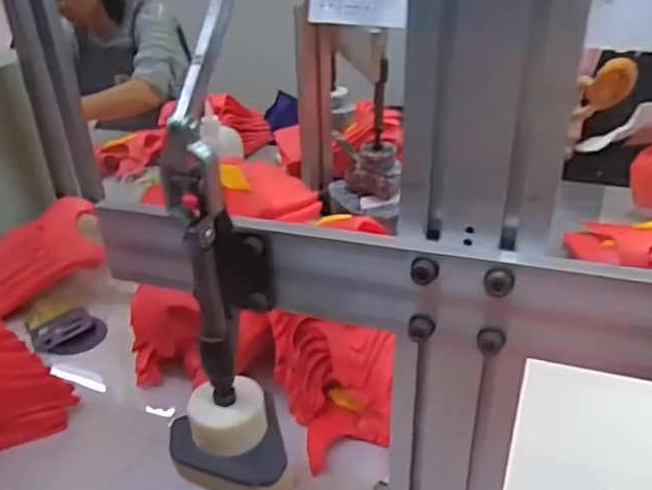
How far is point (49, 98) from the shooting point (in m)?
1.077

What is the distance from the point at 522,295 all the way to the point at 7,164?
1.020 meters

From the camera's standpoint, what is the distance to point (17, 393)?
67.1 cm

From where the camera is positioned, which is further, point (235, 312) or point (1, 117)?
point (1, 117)

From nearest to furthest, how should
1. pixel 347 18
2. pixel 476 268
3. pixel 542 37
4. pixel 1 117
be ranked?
pixel 542 37 < pixel 476 268 < pixel 347 18 < pixel 1 117

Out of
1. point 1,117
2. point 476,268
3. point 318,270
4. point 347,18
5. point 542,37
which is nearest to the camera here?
point 542,37

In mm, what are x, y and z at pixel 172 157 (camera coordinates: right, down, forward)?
(-85, -47, 353)

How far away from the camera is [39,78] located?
1070 mm

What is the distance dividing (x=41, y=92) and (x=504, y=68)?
96.9 cm

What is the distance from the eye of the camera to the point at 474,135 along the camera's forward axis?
34.5 cm

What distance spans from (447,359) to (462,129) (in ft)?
0.481

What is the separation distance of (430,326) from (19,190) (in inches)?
38.99

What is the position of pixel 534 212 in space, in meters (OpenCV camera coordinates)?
(0.107, -0.016, 0.347)

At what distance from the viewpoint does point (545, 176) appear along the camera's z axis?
1.102 ft

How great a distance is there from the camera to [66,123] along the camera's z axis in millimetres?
1079

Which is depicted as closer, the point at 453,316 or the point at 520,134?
the point at 520,134

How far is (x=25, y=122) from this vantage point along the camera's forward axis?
115.3 cm

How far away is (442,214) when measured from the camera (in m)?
0.367

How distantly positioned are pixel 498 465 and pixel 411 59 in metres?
0.274

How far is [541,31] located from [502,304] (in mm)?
147

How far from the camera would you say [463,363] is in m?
0.408

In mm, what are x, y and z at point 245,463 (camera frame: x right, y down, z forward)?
(-55, 148, 422)

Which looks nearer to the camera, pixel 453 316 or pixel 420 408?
pixel 453 316
